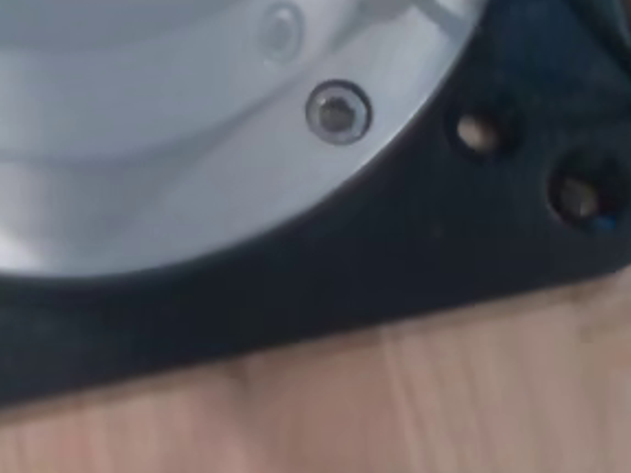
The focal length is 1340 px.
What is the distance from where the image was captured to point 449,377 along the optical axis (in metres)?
0.188

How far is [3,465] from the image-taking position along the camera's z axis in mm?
180

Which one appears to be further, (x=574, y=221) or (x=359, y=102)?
(x=574, y=221)

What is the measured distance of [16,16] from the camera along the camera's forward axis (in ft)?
0.326

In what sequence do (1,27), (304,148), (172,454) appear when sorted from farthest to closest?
(172,454)
(304,148)
(1,27)

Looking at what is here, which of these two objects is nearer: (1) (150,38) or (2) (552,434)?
(1) (150,38)

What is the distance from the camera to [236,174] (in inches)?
6.17

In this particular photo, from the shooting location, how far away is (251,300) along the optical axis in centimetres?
16.8

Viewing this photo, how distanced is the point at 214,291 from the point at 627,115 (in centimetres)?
6.7

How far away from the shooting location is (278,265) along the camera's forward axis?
0.169m

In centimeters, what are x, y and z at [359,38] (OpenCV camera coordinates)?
(0.4, -1.9, 13.3)

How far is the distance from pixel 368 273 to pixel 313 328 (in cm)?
1.1

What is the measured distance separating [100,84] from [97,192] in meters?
0.036

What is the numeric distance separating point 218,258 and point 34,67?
0.202 ft

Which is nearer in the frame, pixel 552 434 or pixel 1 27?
pixel 1 27

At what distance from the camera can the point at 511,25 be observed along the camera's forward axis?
0.177 metres

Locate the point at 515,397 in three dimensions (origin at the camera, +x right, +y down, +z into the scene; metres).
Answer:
(0.028, 0.023, 0.188)

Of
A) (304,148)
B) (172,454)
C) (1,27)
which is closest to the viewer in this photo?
(1,27)

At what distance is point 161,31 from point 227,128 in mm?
33

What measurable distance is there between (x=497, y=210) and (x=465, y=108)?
2.0 cm

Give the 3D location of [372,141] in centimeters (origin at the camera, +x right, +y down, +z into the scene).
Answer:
(0.7, -1.2, 17.0)

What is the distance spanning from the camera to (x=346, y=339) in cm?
18.8

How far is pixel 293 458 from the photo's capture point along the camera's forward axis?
0.603ft
